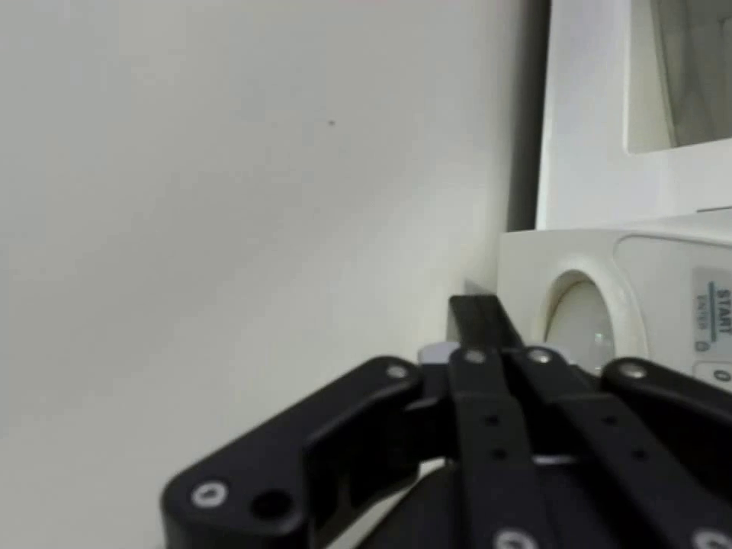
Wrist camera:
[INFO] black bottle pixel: Black bottle not found
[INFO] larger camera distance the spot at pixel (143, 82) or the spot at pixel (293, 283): The spot at pixel (293, 283)
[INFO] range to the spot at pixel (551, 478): 9 cm
